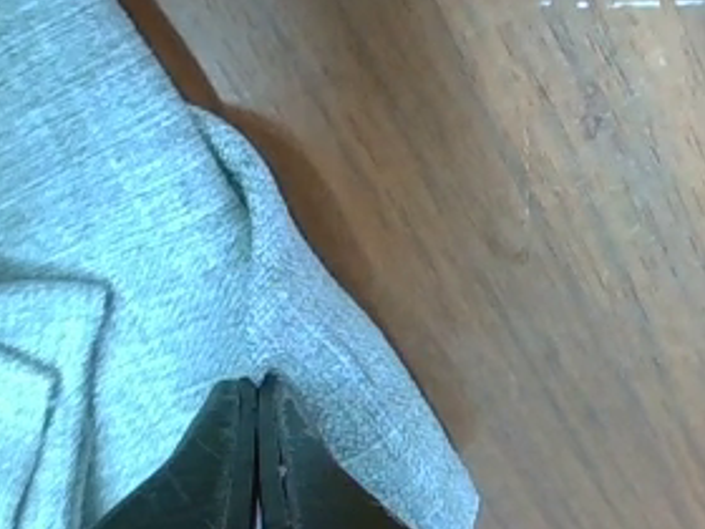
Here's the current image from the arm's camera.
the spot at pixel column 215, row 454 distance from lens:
108 millimetres
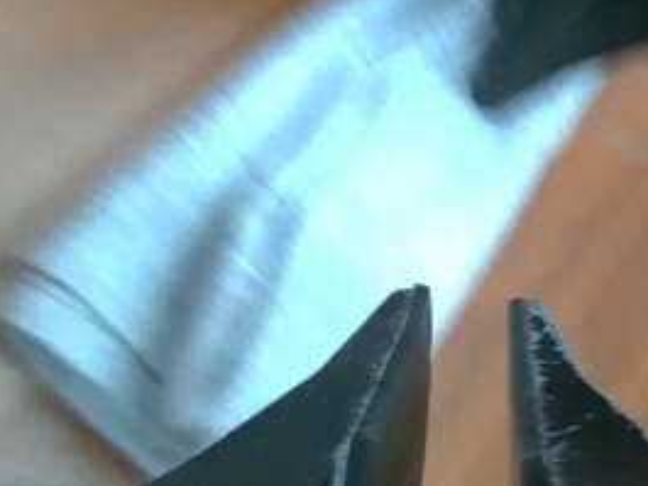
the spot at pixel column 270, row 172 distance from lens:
252 millimetres
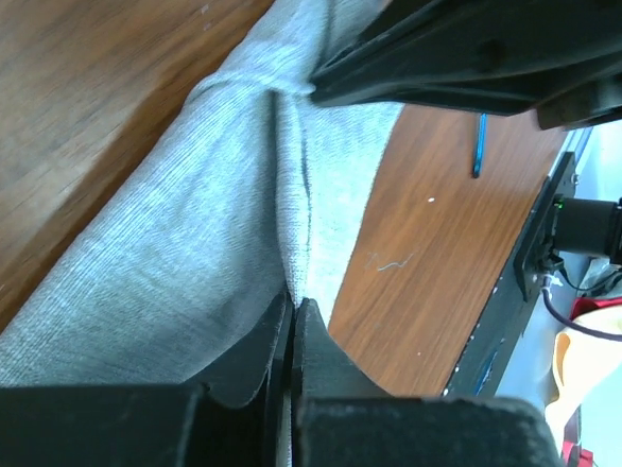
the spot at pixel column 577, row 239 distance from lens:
442 millimetres
